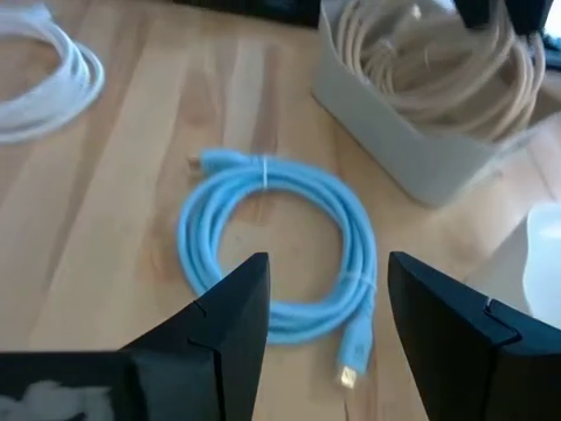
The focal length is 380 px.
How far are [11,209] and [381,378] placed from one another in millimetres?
256

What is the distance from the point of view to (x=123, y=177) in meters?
0.280

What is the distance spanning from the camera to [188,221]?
25.7cm

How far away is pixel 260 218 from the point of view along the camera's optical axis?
0.280 m

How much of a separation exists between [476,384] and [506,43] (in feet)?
0.960

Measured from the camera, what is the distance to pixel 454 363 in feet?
0.243

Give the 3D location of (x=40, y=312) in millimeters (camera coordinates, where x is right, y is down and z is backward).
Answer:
(-134, 57, -220)

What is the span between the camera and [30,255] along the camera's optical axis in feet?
0.777

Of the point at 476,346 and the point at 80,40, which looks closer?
the point at 476,346

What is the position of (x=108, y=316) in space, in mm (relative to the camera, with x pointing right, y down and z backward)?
(-99, 61, -224)

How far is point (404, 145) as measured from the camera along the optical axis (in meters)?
0.295

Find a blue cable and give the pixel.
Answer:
[278, 253]

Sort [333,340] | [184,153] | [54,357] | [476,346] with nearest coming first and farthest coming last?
[54,357], [476,346], [333,340], [184,153]

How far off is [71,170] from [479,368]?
0.934 feet

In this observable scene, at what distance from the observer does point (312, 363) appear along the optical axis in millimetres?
227

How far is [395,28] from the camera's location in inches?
14.02

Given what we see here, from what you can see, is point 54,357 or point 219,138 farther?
point 219,138

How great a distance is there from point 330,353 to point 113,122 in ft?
0.784
